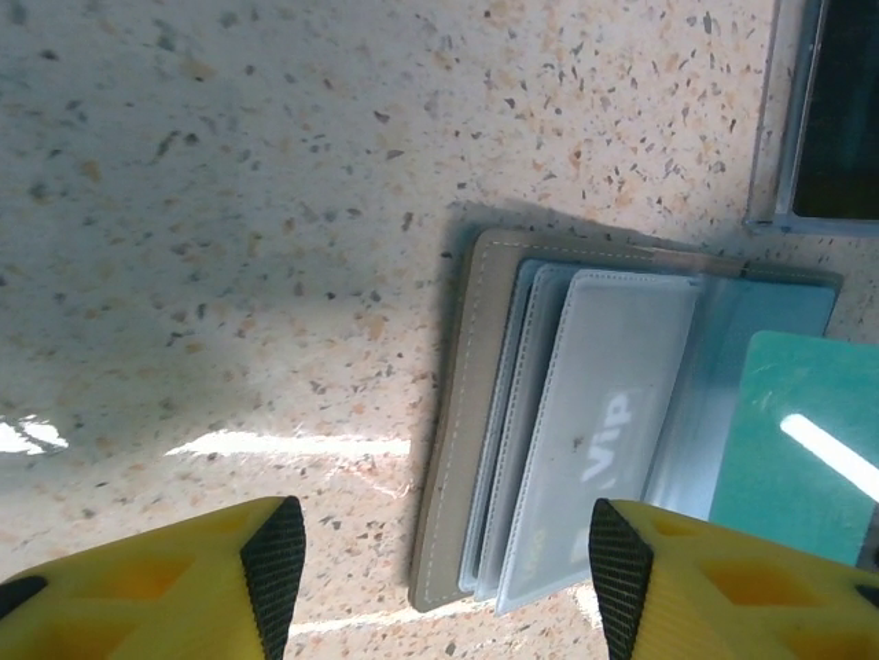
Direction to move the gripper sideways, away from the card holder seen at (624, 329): left.
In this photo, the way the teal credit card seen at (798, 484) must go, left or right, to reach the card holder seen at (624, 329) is left.
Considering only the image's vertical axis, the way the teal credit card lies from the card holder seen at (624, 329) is down.
